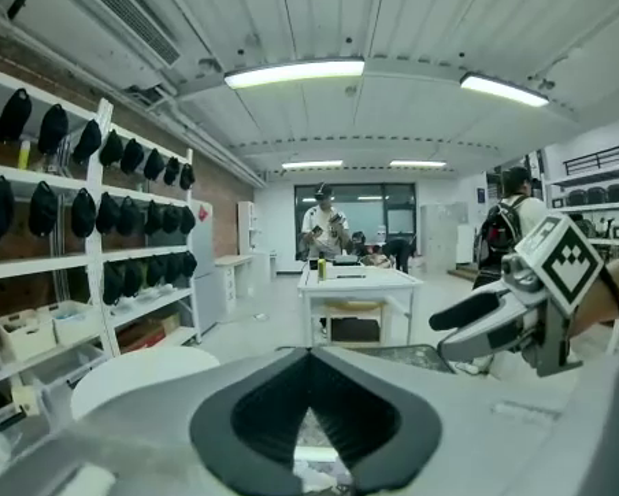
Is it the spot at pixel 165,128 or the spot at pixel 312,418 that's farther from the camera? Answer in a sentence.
Of the spot at pixel 165,128 and the spot at pixel 312,418, the one with the larger depth is the spot at pixel 165,128.
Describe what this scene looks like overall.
This is a bright indoor workspace with a pale ceiling, long lights and shelves along both sides. Many dark, cap-like items hang from the white shelves on the left, and a person stands behind a white table in the middle. Another person with a backpack is on the right, near a second gripper that carries a black and white marker.
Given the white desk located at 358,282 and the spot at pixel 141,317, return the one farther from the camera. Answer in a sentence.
Of the white desk located at 358,282 and the spot at pixel 141,317, the camera is farther from the spot at pixel 141,317.
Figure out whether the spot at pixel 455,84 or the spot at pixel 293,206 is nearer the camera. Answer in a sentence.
Of the spot at pixel 293,206 and the spot at pixel 455,84, the one in front from the camera's view is the spot at pixel 455,84.
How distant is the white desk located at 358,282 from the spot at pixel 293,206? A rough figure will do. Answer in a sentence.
The real-world distance between the spot at pixel 293,206 and the white desk located at 358,282 is approximately 4.1m.
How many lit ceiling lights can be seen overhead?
Four lights.
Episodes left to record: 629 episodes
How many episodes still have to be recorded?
There are 629 episodes left to record.
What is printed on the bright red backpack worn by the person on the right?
The backpack on that person is black, not bright red.
